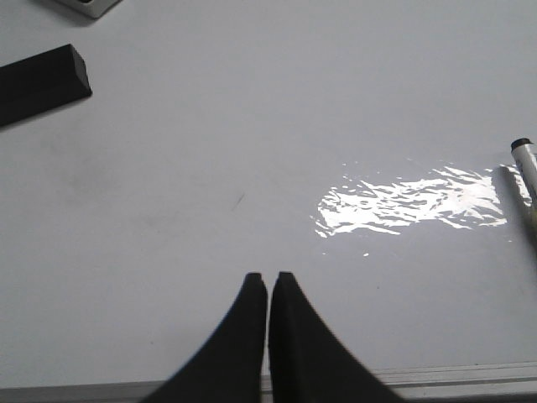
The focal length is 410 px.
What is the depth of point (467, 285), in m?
0.284
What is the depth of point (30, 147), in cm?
39.0
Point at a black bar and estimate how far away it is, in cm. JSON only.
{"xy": [42, 82], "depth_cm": 39.6}
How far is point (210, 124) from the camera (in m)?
0.379
